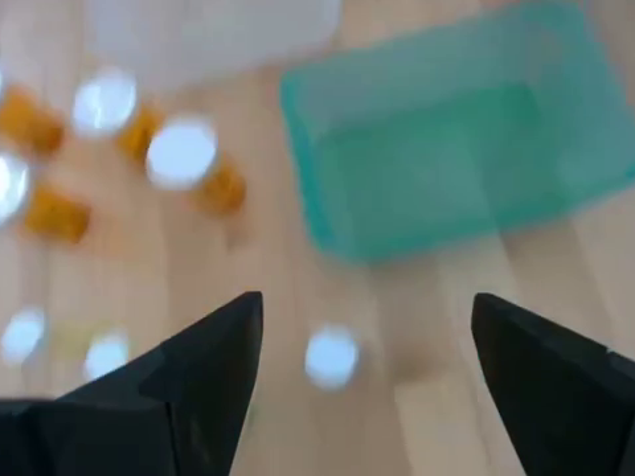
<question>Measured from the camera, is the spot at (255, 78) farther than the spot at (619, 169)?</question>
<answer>Yes.</answer>
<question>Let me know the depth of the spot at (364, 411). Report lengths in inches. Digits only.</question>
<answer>10.4</answer>
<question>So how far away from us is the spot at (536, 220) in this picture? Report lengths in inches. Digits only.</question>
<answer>10.9</answer>
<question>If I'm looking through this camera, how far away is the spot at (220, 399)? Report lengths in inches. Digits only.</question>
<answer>3.0</answer>
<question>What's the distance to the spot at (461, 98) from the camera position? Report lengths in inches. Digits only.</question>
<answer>12.0</answer>
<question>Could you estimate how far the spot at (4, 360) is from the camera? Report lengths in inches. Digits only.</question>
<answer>11.9</answer>
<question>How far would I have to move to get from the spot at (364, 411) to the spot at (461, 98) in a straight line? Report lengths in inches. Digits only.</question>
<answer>8.8</answer>
